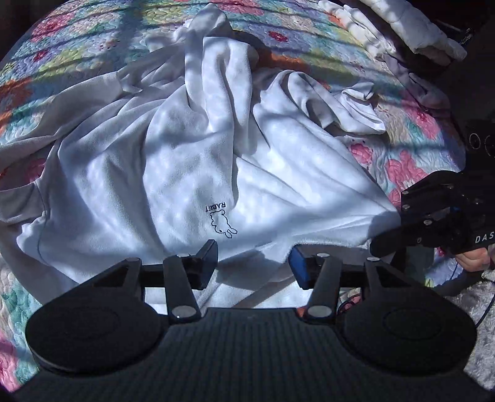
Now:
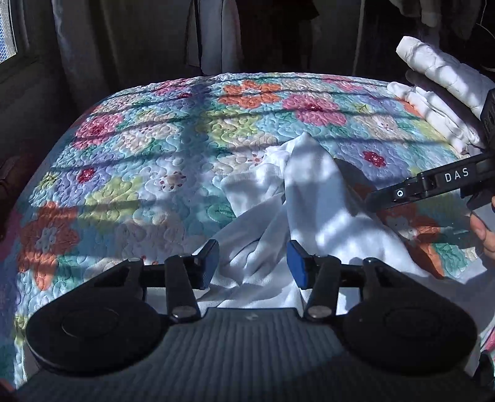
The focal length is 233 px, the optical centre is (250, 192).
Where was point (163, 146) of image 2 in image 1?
[106, 26]
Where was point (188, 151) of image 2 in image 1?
[125, 27]
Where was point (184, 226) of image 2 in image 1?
[113, 66]
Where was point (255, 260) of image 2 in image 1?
[159, 75]
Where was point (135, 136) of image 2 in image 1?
[83, 24]
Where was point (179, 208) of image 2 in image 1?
[112, 57]
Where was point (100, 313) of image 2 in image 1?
on the gripper
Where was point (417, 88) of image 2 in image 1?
[345, 6]
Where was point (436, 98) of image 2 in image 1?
[359, 13]
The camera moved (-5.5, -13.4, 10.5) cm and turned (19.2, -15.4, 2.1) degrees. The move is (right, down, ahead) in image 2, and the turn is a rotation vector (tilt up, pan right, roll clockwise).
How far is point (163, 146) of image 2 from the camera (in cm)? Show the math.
Same point in image 1: (106, 26)
Lens distortion: too large to triangulate
Depth by eye ≈ 43.1 cm
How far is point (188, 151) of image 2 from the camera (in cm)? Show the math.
Same point in image 1: (125, 27)
Lens distortion: too large to triangulate
Depth by eye ≈ 41.9 cm
